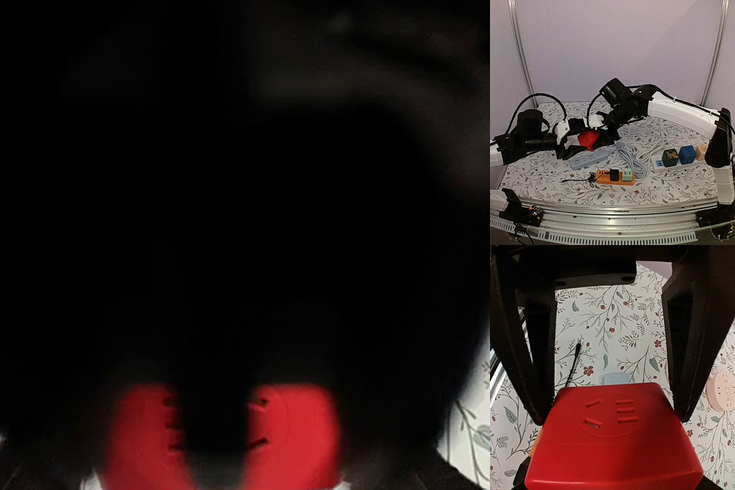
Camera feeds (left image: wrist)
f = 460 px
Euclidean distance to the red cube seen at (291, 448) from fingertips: 2 cm
